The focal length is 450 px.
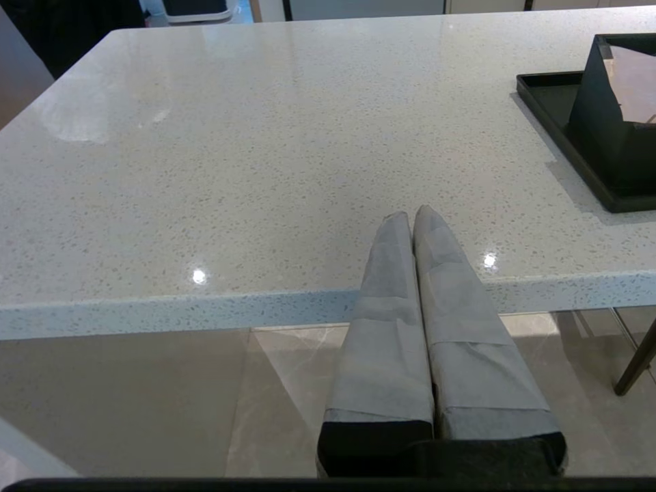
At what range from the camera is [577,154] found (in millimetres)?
386

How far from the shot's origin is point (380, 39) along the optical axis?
26.33 inches

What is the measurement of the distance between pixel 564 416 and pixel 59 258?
1.143 m

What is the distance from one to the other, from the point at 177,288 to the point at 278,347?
102.4 centimetres

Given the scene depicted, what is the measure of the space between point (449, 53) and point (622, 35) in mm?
264

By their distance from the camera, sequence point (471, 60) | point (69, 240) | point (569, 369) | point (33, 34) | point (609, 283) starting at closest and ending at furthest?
point (609, 283) → point (69, 240) → point (471, 60) → point (569, 369) → point (33, 34)

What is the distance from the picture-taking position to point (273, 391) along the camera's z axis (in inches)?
47.83

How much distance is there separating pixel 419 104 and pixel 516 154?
14.0 cm

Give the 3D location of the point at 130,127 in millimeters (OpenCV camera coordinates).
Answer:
(-215, -130, 507)

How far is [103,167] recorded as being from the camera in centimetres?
44.9

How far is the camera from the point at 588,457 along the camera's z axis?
3.240ft

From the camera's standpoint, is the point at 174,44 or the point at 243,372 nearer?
the point at 174,44

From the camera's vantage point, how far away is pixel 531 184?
386 millimetres

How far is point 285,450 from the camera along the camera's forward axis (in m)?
1.106

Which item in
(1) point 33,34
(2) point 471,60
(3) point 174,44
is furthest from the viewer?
(1) point 33,34

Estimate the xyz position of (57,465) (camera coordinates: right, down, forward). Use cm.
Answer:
(-31.6, 25.9, 54.6)

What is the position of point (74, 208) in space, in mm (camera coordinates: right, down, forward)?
(-217, -32, 404)

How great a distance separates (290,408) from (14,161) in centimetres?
90.3

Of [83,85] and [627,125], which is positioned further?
[83,85]

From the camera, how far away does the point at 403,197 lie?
38.3cm

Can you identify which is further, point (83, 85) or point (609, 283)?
point (83, 85)

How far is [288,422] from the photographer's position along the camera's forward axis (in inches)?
45.40

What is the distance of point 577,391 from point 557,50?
2.927ft
